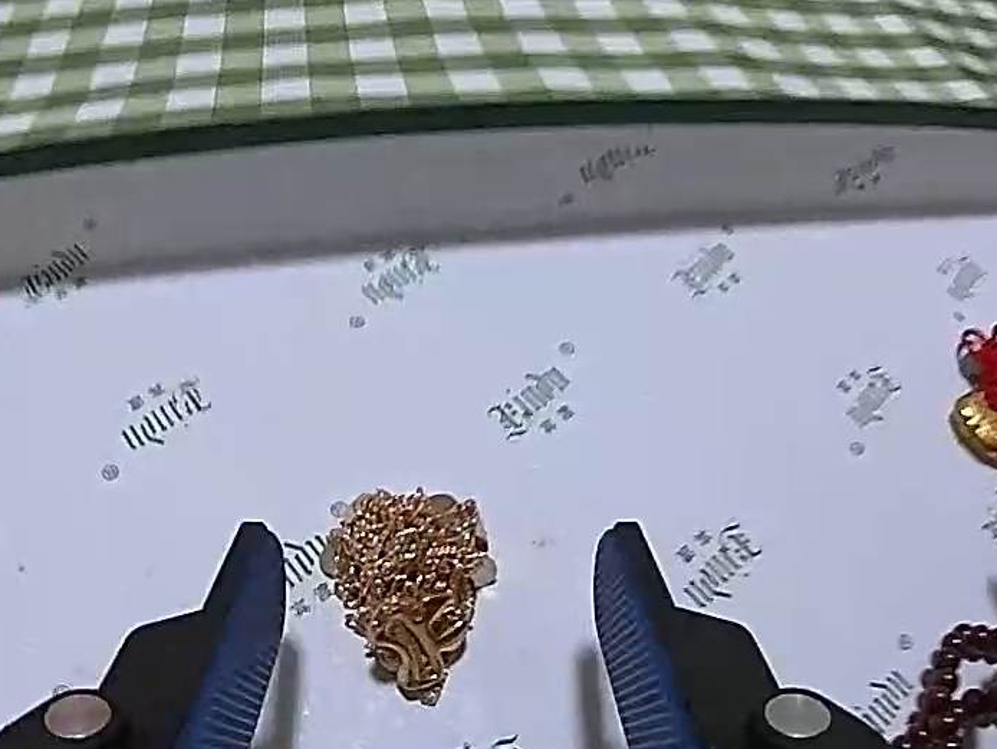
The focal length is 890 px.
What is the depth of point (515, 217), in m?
0.202
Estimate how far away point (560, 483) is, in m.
0.164
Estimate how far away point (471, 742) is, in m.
0.131
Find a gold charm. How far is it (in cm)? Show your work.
Location: (413, 565)
Opposite edges: (369, 657), (438, 493)
Apparent size = √((438 − 369)² + (657 − 493)²) = 178 px
Physical size ≈ 3.1 cm
Depth = focal length × physical size ÷ apparent size = 890 × 3.1 ÷ 178 = 15.5 cm
